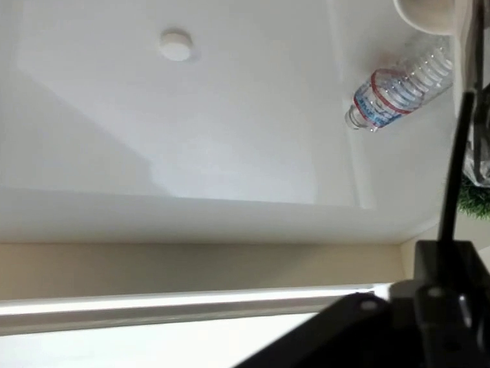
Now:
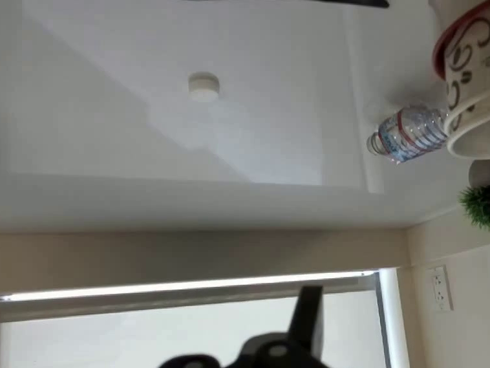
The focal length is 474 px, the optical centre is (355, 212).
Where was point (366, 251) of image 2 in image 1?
[359, 266]
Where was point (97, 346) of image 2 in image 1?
[81, 365]
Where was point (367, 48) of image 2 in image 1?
[335, 2]
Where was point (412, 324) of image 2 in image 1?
hidden
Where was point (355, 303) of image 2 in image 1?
hidden
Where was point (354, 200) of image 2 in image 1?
[343, 203]
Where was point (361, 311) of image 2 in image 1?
hidden
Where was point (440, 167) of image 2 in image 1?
[425, 159]
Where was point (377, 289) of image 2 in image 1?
hidden
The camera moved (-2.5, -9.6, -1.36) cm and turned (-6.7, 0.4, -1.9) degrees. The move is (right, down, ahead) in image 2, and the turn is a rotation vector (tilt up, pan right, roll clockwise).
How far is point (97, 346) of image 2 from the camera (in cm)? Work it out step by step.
Match in image 1: (81, 365)
Lens distortion: small
With the camera's turn undone = (81, 365) rotated by (6.7, -0.4, 1.9) degrees = (81, 297)
Disparity in y = 297 - 346 = -49 px
Pixels from centre = 297 - 212 = 85 px
Depth = (focal length * move down - pixels from centre * move ahead) / disparity = (474 * (-9.6) - 85 * (-1.36)) / (-49) = (-4550.4 - (-115.6)) / (-49) = -4434.8 / (-49) = 90.5 cm
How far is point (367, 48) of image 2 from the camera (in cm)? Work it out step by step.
Match in image 1: (335, 2)
Lens distortion: small
With the camera's turn undone = (335, 2) rotated by (6.7, -0.4, 1.9) degrees = (339, -69)
Disparity in y = -69 - 48 = -117 px
Pixels from centre = -69 - 212 = -281 px
Depth = (focal length * move down - pixels from centre * move ahead) / disparity = (474 * (-9.6) - (-281) * (-1.36)) / (-117) = (-4550.4 - 382.16) / (-117) = -4932.56 / (-117) = 42.2 cm
